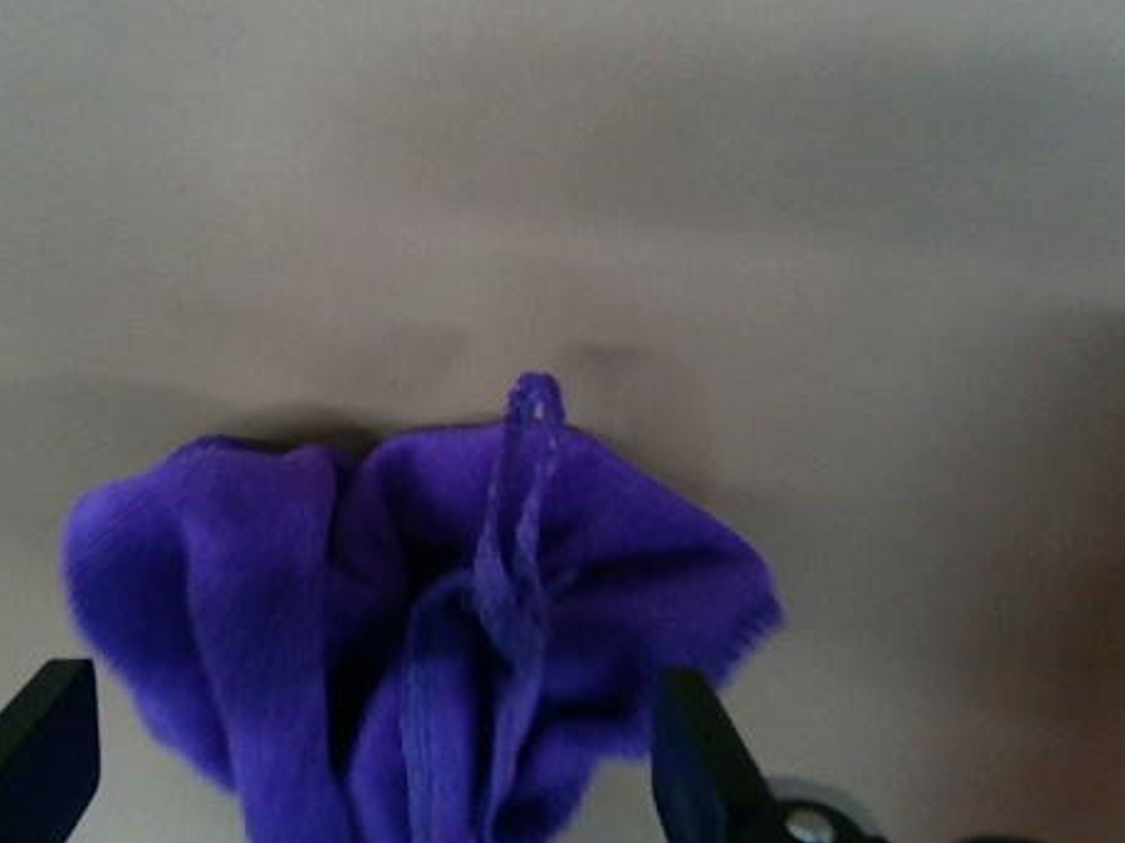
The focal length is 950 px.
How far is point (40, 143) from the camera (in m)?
0.188
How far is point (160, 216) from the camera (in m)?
0.192
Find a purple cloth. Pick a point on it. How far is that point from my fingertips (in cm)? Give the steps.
Where the fingertips would meet: at (384, 684), depth ≈ 16.4 cm
Purple cloth: at (400, 643), depth ≈ 18.6 cm
Forward = object depth - fingertip depth = 18.6 - 16.4 = 2.2 cm
Right of the fingertips ≈ 0.2 cm
Down from the fingertips ≈ 0.0 cm
Distance = sqrt(forward^2 + right^2 + down^2) = sqrt(2.2^2 + 0.2^2 + 0.0^2) = 2.2 cm
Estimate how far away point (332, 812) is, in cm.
18.1
